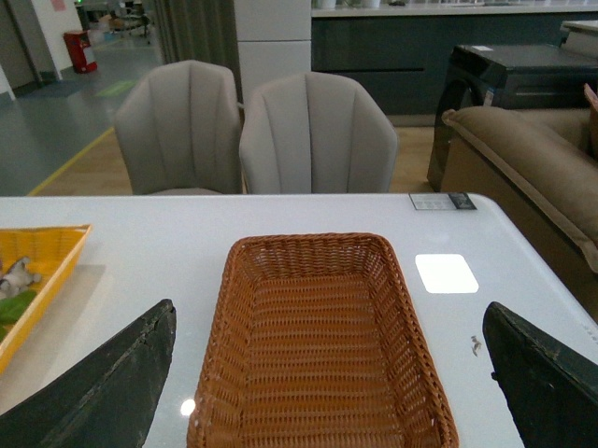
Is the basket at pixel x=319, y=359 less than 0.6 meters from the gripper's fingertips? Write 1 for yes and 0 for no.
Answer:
1
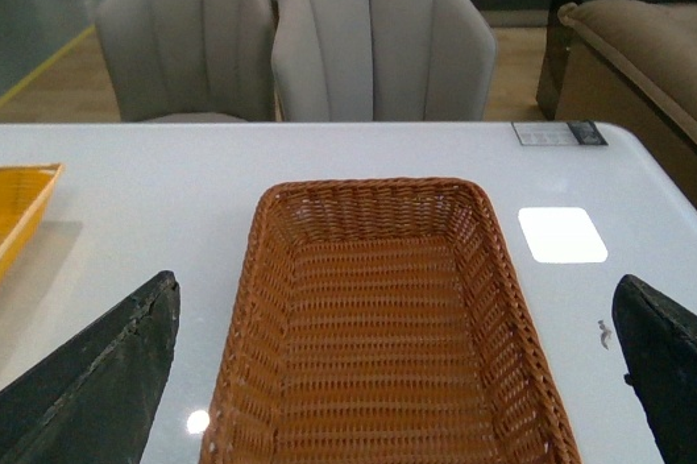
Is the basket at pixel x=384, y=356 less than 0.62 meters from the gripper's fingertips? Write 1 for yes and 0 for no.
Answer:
1
